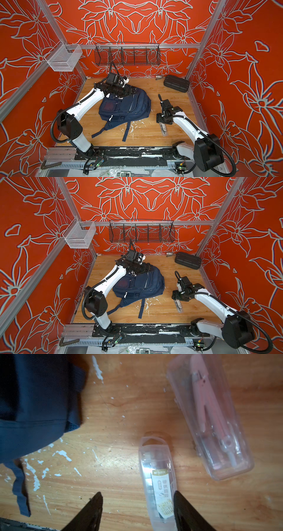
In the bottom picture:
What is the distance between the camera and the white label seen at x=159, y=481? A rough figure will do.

13 centimeters.

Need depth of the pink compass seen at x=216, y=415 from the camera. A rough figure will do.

11 centimeters.

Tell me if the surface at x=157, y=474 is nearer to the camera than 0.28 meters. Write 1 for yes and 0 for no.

1

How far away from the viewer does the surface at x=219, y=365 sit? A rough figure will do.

11 centimeters.

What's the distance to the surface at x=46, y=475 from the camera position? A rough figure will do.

19 centimeters.

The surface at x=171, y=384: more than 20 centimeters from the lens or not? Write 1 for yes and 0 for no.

0

